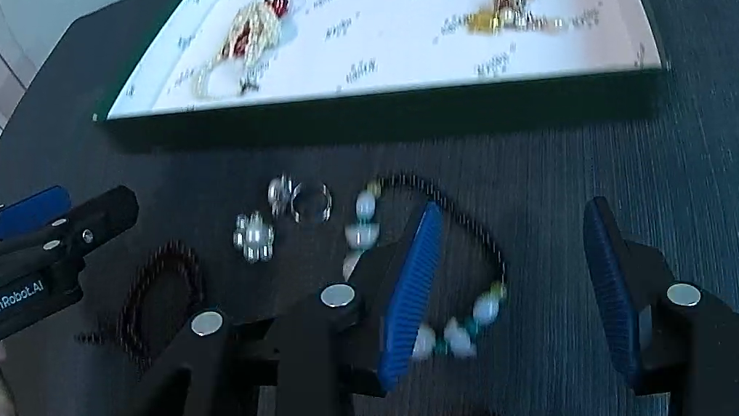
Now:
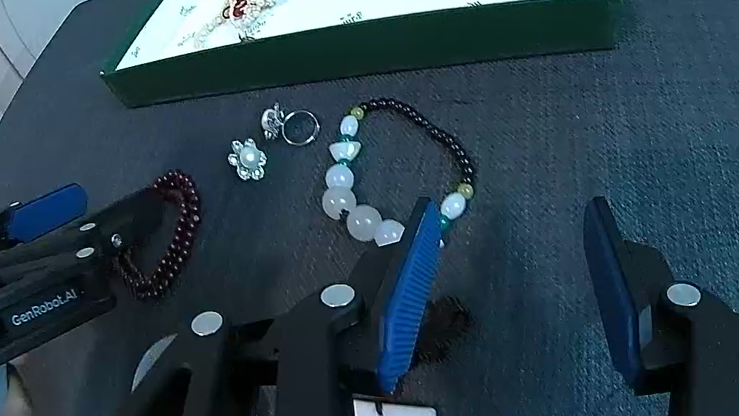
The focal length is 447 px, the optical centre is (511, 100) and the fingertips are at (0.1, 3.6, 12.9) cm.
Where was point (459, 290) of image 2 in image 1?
[493, 401]
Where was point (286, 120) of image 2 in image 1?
[295, 194]
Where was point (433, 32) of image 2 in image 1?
[458, 102]
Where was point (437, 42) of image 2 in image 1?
[462, 112]
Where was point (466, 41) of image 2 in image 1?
[495, 112]
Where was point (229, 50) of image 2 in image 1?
[231, 111]
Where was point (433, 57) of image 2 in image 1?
[458, 126]
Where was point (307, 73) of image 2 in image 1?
[317, 135]
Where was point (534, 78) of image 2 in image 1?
[571, 155]
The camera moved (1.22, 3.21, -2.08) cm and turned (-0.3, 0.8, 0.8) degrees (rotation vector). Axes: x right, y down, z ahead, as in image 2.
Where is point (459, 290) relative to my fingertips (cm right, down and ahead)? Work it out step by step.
Match in image 1: (493, 401)
Lens distortion: too large to triangulate
Depth ≈ 14.6 cm
Right of the camera ≈ -1.8 cm
Down from the camera ≈ 6.7 cm
Offset = (right, down, depth) - fingertips = (-1.8, 6.7, 14.6) - (0.1, 3.6, 12.9) = (-1.9, 3.1, 1.7) cm
Between the fingers? no
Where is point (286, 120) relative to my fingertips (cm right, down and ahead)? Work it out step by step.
Match in image 1: (295, 194)
Lens distortion: too large to triangulate
Depth ≈ 19.9 cm
Right of the camera ≈ -11.0 cm
Down from the camera ≈ 1.0 cm
Offset = (right, down, depth) - fingertips = (-11.0, 1.0, 19.9) - (0.1, 3.6, 12.9) = (-11.1, -2.6, 7.0) cm
Between the fingers? no
